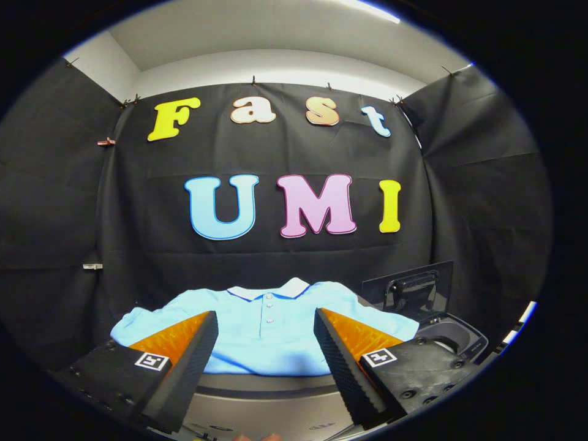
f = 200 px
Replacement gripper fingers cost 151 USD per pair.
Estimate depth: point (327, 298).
29.6 cm.
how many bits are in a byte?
8 bits
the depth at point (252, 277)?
78.8 cm.
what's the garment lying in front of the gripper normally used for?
It's worn on the upper body as clothing.
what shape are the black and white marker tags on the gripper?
square
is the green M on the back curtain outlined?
The M is pinkish purple, not green
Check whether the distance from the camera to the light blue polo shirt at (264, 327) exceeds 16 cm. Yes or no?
Yes.
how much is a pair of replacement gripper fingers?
A pair costs 151 USD.
